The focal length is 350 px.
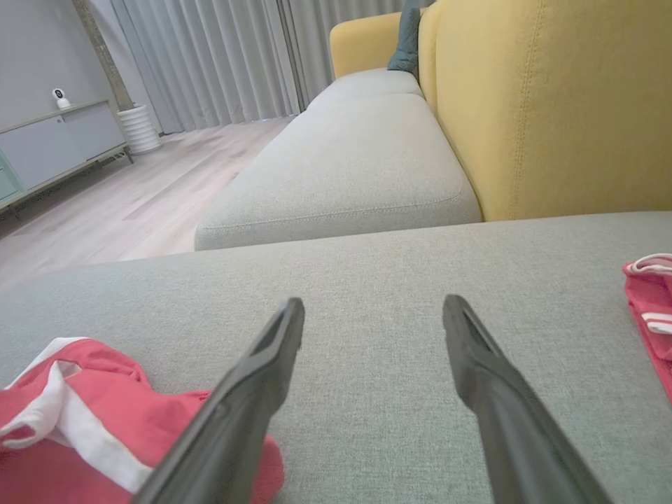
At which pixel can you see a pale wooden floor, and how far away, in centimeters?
(117, 203), 215.7 centimeters

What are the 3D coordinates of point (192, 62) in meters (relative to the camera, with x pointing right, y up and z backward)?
(-1.413, 1.867, -3.657)

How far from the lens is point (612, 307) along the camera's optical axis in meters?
0.255

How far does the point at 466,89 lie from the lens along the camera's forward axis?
73.9cm

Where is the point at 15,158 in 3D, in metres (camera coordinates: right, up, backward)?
(-1.849, 0.539, -2.132)

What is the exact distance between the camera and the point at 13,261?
66.82 inches

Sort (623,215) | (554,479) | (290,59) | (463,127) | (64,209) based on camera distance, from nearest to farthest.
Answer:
(554,479) < (623,215) < (463,127) < (64,209) < (290,59)

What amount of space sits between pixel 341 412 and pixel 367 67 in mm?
2778

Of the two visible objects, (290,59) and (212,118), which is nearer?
(290,59)

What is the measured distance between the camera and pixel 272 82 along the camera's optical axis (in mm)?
3619

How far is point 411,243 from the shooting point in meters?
0.411

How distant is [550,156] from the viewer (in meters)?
0.471

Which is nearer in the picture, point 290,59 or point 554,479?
point 554,479

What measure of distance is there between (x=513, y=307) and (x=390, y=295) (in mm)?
107

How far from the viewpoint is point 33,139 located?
7.410 ft

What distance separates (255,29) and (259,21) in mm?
78

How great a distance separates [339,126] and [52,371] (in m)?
0.987

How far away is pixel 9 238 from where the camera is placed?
6.547 ft

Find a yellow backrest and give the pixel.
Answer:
(586,106)
